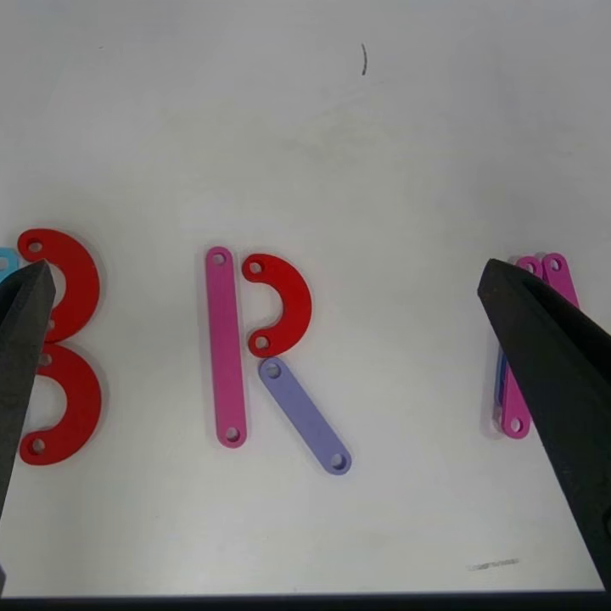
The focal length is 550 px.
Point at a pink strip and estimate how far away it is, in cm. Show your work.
Pixel: (228, 389)
Edge pixels: (218, 247), (232, 447)
Apparent size = sqrt((232 - 218)**2 + (447 - 247)**2) = 200 px
Real size ~ 13.0 cm
Depth = focal length * real size / apparent size = 550 * 13.0 / 200 = 35.8 cm
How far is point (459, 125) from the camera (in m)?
0.421
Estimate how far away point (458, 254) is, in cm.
39.7
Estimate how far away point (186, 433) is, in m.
0.342
